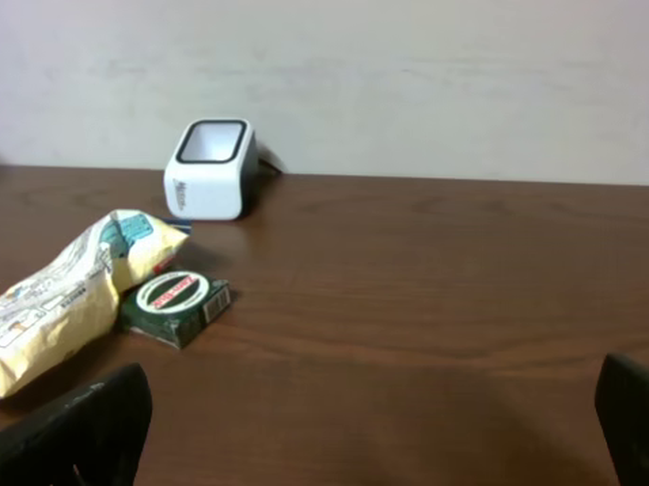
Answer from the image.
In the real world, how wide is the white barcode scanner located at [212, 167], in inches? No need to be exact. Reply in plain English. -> For the white barcode scanner located at [212, 167], the width is 4 inches.
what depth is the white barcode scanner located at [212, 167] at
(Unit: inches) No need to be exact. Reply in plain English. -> The camera is separated from the white barcode scanner located at [212, 167] by 19 inches.
